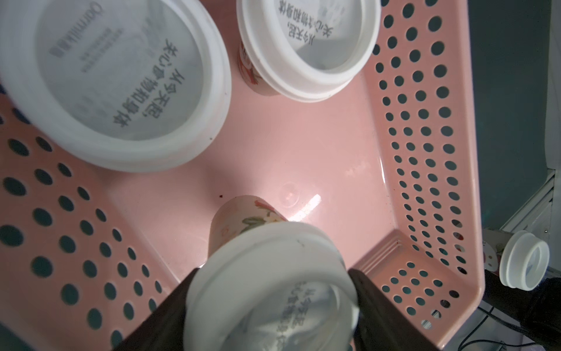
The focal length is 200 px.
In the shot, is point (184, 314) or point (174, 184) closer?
point (184, 314)

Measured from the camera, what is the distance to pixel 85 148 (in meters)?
0.06

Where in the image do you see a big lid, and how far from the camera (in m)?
(114, 81), 0.067 m

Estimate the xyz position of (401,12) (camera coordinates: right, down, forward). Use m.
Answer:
(0.089, -0.106, 0.140)

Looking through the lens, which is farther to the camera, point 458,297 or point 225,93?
point 458,297

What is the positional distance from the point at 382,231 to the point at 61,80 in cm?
28.6

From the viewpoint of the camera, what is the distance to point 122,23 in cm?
6.5

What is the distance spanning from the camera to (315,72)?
0.290 ft

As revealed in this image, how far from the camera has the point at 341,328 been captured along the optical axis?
0.08 metres

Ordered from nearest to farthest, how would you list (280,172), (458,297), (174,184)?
(174,184) < (280,172) < (458,297)

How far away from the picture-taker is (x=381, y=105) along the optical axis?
0.617 ft

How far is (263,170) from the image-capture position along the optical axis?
0.553ft

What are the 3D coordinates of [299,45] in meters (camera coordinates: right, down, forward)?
(0.010, -0.051, 0.086)

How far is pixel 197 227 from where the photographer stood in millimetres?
155

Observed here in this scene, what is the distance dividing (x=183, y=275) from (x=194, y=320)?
0.11 meters

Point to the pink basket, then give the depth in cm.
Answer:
[425,152], 17.4 cm

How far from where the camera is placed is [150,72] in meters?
0.07

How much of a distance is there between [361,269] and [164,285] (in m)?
0.21

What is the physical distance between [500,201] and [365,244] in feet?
1.06

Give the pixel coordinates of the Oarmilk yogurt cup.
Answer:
(243, 219)
